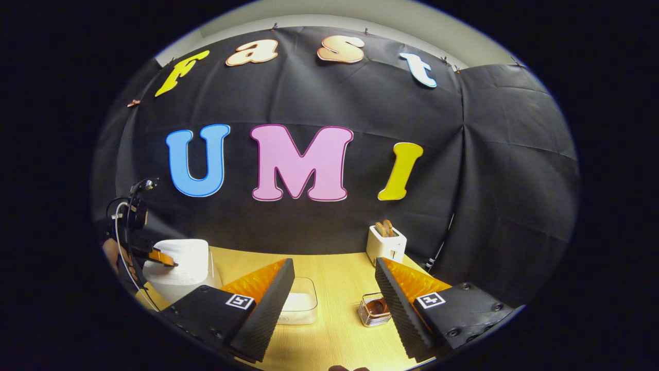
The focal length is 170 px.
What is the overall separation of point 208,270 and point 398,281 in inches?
17.66

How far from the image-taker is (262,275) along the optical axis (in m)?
0.10

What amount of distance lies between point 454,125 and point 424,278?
95.2cm

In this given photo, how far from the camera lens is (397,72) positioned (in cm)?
53.0

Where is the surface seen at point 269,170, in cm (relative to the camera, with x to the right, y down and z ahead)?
(-21.7, -7.8, 55.4)

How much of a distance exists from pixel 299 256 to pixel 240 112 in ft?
2.44

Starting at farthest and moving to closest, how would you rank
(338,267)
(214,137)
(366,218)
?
(366,218)
(338,267)
(214,137)

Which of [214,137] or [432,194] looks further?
[432,194]

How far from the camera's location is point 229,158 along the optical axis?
0.51m

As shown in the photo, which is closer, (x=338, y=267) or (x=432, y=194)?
(x=338, y=267)

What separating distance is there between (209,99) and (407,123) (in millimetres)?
834

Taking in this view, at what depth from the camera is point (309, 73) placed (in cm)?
48.5

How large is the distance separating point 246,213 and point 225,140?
0.33 metres

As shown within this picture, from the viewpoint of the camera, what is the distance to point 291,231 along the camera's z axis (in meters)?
0.67

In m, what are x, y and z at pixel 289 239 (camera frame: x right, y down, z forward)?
(-0.181, 0.247, 0.679)

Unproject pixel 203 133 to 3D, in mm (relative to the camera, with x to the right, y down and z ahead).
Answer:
(-480, -241, 448)

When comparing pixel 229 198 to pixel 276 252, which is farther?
pixel 276 252

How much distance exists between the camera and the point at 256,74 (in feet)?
1.43

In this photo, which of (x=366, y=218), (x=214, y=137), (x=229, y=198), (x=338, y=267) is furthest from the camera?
(x=366, y=218)

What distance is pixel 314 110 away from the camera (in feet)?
1.74

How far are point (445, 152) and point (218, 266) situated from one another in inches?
48.23

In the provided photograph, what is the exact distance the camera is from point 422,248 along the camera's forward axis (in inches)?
29.84

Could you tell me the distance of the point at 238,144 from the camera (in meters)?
0.51
